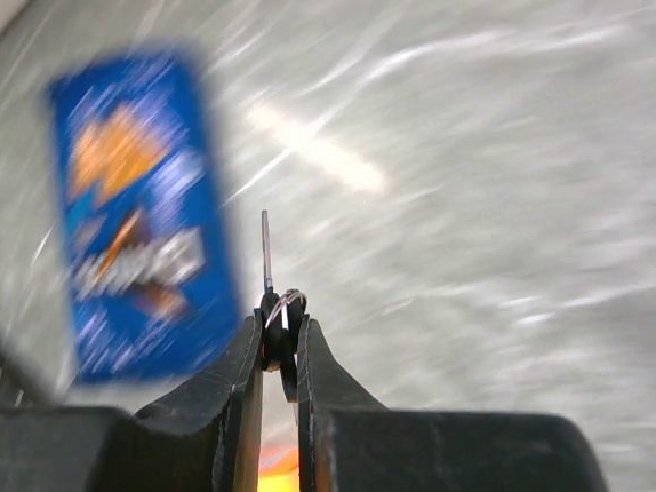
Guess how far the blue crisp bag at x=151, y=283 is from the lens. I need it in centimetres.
about 38cm
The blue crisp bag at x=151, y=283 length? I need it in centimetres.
about 28cm
